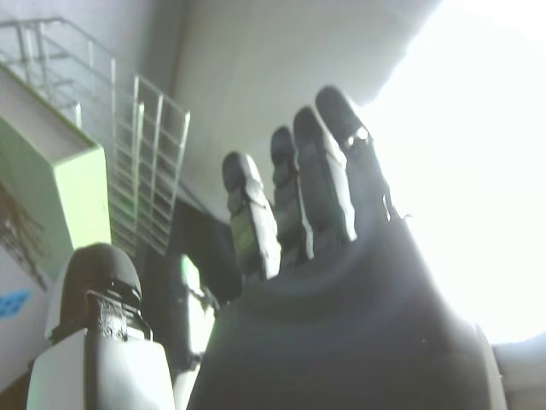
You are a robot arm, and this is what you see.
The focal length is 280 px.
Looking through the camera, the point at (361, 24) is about 11.7 in away.
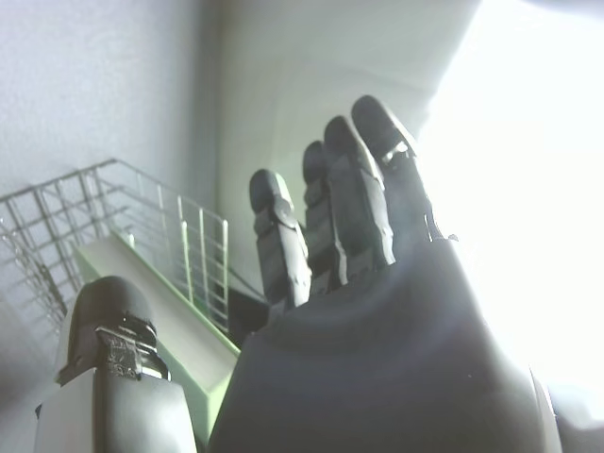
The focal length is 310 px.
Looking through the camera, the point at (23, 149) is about 8.8 in away.
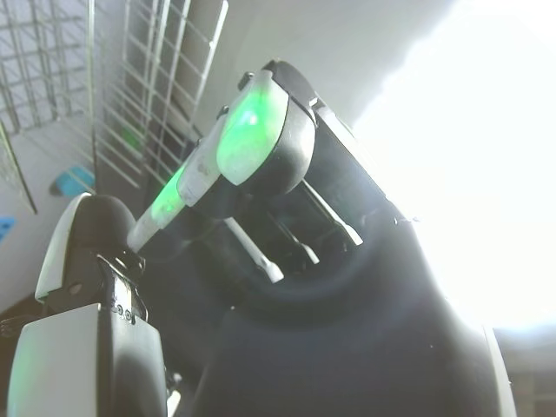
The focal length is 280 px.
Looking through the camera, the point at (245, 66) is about 14.6 in away.
